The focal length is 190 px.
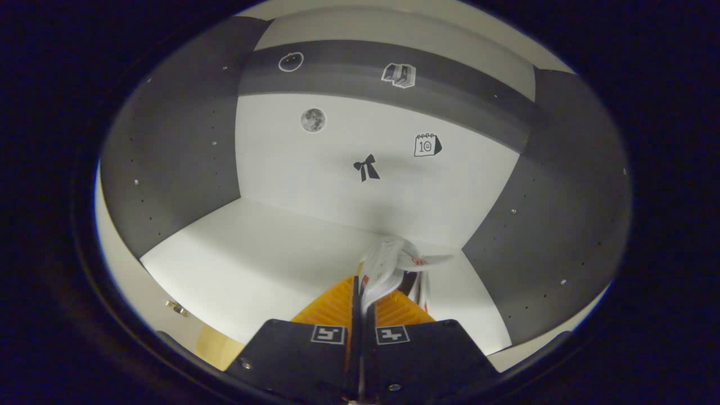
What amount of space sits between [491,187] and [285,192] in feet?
1.190

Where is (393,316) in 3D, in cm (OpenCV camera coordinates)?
(1.9, 7.3, 8.6)

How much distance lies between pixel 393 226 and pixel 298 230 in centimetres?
16.5

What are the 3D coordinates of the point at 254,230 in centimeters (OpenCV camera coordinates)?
(-16.8, 4.3, 24.7)

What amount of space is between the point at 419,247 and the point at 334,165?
219 millimetres

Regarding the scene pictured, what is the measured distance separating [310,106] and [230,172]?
0.206 meters

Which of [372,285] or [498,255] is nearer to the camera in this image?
[372,285]

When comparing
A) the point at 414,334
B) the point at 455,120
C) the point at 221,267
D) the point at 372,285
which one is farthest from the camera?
the point at 455,120

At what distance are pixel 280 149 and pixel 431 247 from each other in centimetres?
33.1

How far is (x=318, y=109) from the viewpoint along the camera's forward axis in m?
0.216

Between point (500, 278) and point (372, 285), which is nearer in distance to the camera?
point (372, 285)

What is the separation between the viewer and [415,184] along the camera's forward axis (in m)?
0.265

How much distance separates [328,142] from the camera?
0.802 ft

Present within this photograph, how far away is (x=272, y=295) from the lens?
0.151 meters

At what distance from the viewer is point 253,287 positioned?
15.0 centimetres

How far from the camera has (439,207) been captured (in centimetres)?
28.1

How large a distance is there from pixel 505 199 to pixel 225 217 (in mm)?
473

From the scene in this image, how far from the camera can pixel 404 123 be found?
214mm

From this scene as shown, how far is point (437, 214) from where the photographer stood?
29.0cm

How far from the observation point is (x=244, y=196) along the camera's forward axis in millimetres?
327

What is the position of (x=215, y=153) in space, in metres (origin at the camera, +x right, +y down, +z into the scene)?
(-0.242, -0.100, 0.212)

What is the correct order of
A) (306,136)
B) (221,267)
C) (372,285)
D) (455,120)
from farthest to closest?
(306,136) → (455,120) → (221,267) → (372,285)

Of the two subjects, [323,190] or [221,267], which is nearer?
[221,267]
